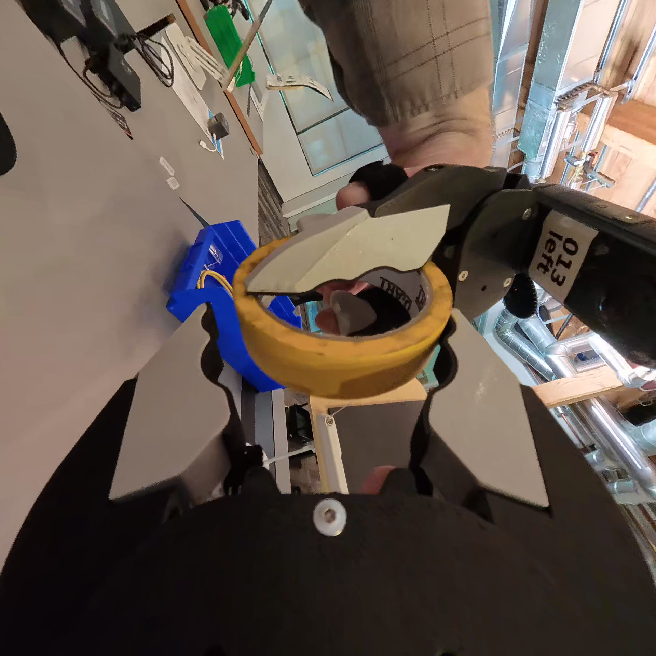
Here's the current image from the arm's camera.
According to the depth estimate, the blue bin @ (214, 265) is 55.0 cm from the camera.
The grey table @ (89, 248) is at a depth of 31.6 cm.
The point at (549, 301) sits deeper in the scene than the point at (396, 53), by 334.8 cm.
